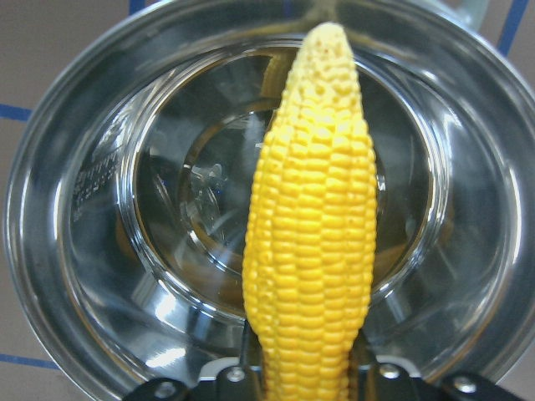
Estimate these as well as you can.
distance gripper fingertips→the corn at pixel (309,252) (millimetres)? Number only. 58
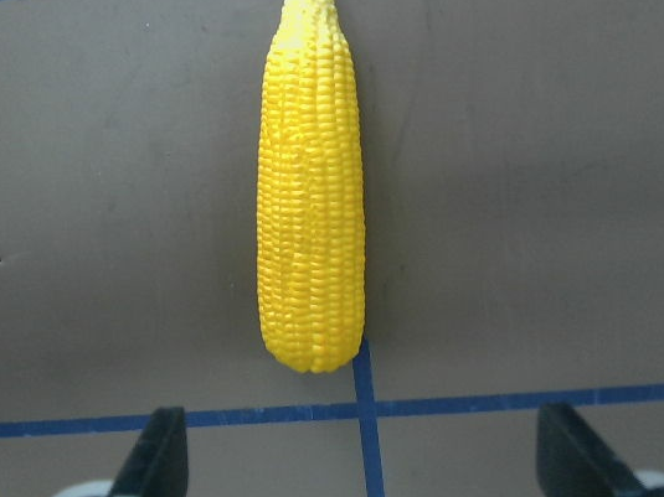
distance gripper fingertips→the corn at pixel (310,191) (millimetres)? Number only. 110
